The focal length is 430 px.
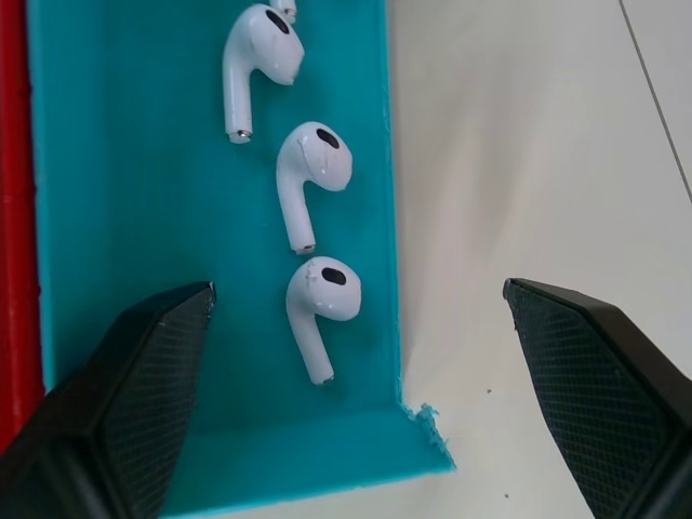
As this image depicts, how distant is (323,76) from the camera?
0.403 ft

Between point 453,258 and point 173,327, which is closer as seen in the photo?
point 173,327

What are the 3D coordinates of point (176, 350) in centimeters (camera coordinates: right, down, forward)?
(-3.0, 1.7, 7.7)

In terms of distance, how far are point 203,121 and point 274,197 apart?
27 millimetres

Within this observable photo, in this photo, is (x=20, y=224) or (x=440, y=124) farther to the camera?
(x=440, y=124)

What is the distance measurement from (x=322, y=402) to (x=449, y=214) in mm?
72

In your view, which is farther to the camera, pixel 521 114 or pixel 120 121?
pixel 521 114

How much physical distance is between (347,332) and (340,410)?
2.2cm

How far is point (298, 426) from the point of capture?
0.114m

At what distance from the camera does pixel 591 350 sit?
0.069 metres

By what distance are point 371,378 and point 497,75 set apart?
11.2 centimetres

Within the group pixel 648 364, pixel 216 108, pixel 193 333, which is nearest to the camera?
pixel 648 364

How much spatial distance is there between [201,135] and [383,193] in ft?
0.176

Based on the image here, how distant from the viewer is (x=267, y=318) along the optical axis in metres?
0.114

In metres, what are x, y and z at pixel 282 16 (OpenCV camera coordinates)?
(-0.015, -0.062, 0.108)

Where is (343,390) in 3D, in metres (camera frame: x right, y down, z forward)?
(0.001, 0.038, 0.121)

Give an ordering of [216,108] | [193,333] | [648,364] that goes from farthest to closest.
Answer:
[216,108], [193,333], [648,364]

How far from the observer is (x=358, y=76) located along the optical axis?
0.413ft

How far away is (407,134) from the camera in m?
0.139

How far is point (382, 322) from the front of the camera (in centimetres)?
12.7

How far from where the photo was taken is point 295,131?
108 mm

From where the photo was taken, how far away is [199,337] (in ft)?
0.288
